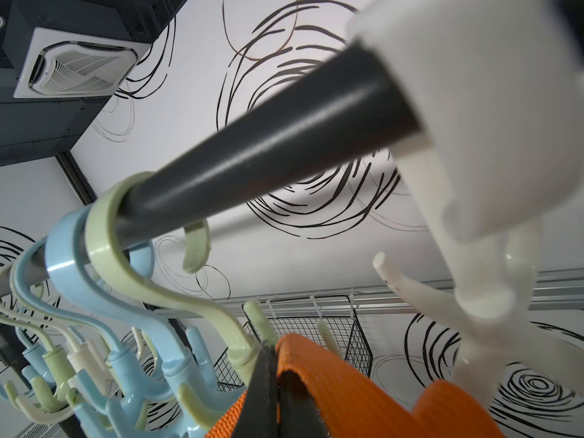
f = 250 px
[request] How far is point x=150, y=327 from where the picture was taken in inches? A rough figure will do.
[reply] 4 inches
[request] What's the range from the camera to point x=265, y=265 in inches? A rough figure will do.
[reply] 21 inches
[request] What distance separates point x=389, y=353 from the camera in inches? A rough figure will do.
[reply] 19 inches
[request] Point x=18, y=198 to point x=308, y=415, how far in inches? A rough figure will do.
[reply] 35 inches
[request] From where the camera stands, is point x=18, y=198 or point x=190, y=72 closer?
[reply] Point x=190, y=72
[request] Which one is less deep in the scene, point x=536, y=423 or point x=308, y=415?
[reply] Point x=308, y=415
